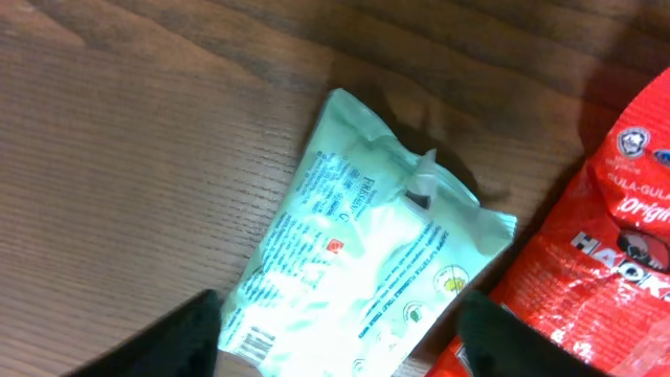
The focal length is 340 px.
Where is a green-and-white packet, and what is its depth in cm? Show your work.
Pixel: (382, 239)
Opposite edges: (275, 215), (432, 323)
Apparent size = sqrt((432 - 275)^2 + (323 - 215)^2) = 191 px
Real size: about 7.2 cm
Depth = focal length * real size / apparent size = 340 * 7.2 / 191 = 12.8 cm
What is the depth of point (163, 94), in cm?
13.8
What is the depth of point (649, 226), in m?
0.108
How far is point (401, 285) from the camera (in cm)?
12.4
